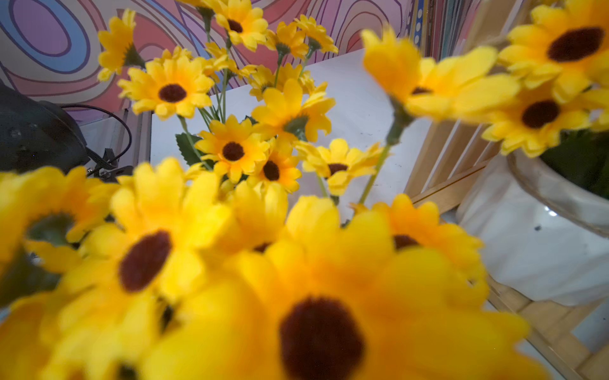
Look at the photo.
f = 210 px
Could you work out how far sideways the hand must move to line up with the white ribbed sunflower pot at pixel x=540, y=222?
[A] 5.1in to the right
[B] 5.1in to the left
A
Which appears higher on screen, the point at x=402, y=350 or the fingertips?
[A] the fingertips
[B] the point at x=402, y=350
A
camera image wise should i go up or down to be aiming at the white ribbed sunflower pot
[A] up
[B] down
A
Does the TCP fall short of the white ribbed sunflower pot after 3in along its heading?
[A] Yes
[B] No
B
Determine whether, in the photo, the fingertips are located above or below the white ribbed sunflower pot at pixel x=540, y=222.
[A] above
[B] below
B
